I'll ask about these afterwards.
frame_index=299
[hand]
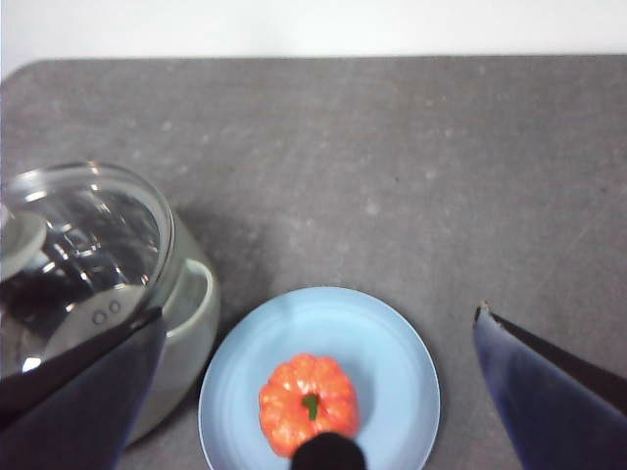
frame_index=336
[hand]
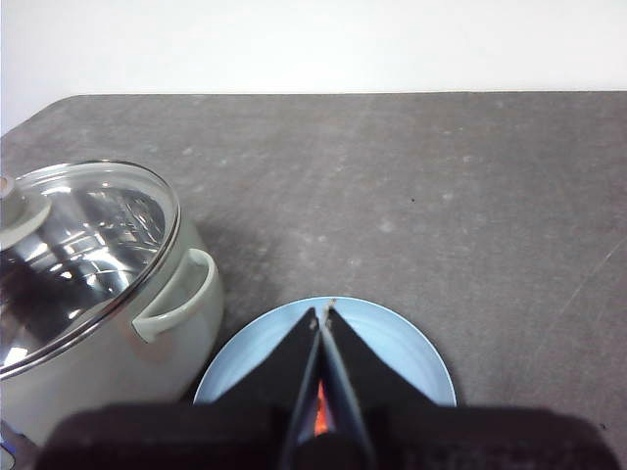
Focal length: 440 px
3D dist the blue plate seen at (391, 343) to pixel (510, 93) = 19.8 in
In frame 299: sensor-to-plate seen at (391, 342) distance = 15.9 in
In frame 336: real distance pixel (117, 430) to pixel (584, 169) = 23.3 in
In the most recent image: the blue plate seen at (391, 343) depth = 15.0 in
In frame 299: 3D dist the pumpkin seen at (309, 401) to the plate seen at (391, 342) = 4.3 in
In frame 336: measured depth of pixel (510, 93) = 27.4 in
